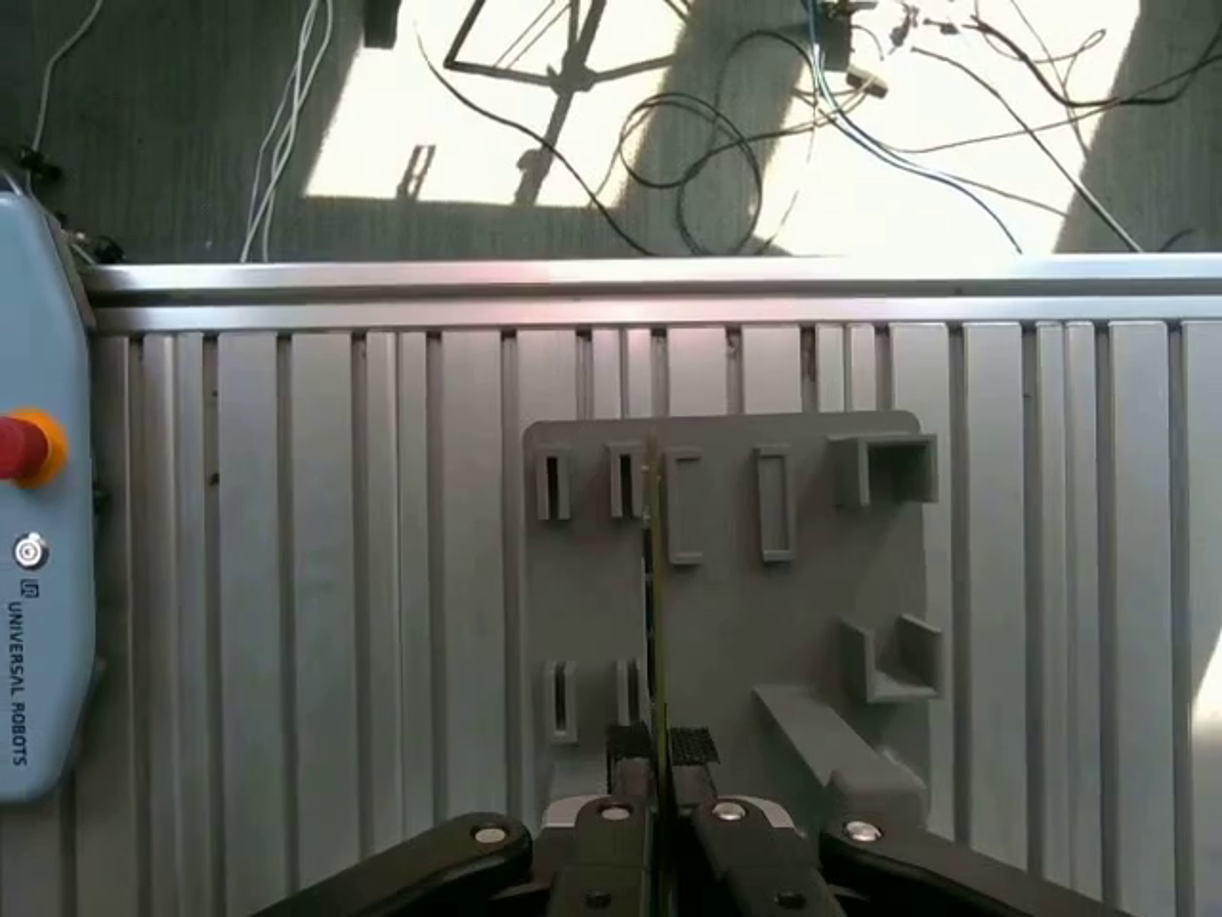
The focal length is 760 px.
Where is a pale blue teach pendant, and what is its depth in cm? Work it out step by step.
Location: (39, 633)
Endpoints: (47, 213), (47, 793)
Span in the image = 793 - 213 = 580 px
Real span ≈ 28.3 cm
Distance = focal length * real span / span in the image = 760 * 28.3 / 580 = 37.1 cm
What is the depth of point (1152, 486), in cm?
39.8
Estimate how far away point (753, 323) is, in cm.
40.1
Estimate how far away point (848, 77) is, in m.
1.25
